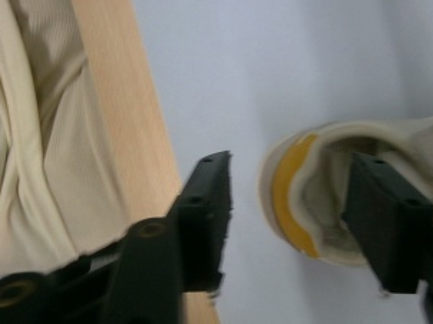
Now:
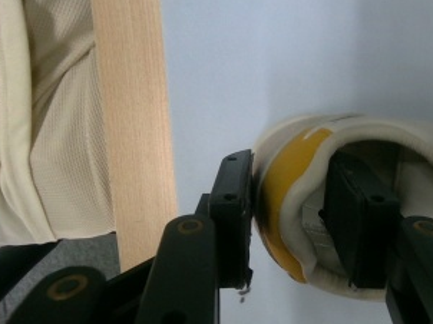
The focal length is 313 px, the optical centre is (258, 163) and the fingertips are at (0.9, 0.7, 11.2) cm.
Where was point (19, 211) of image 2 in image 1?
[39, 223]
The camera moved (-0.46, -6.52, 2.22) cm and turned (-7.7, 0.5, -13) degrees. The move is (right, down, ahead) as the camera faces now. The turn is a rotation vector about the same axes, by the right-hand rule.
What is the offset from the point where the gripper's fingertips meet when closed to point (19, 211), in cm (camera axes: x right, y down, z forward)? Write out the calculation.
In image 1: (39, 223)
Lens distortion: small
Corrected for the turn = (39, 223) rotated by (7.7, -0.5, 13) degrees = (33, 130)
Parallax in y = 130 - 211 = -81 px
Pixels from centre = 130 - 163 = -33 px
Depth = (focal length * move down - pixels from centre * move ahead) / parallax = (313 * (-6.52) - (-33) * 2.22) / (-81) = (-2040.76 - (-73.26)) / (-81) = -1967.5 / (-81) = 24.3 cm
Right of the camera ≈ -18.8 cm
Down from the camera ≈ 3.8 cm
From the fingertips = (right, down, depth) - fingertips = (-18.8, 3.8, 24.3) - (0.9, 0.7, 11.2) = (-19.7, 3.1, 13.1) cm
If I closed now, would that point be between the fingertips? no
